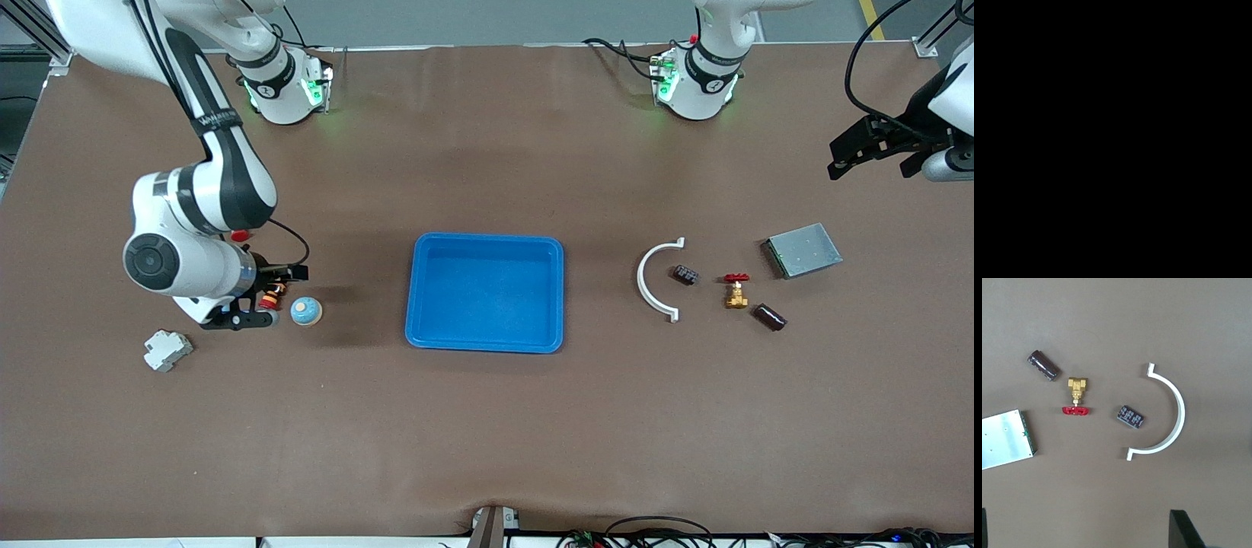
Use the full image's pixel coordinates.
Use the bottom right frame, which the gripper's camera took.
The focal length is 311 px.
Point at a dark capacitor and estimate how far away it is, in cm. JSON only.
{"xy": [1043, 365], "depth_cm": 59.5}
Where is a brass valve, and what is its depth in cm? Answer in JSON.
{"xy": [1076, 395], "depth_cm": 60.4}
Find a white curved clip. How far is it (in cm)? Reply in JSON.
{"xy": [1182, 413], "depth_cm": 60.7}
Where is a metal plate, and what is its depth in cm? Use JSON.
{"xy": [996, 439], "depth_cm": 61.1}
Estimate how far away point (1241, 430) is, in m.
0.632
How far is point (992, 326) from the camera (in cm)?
61.2
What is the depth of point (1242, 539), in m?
0.670
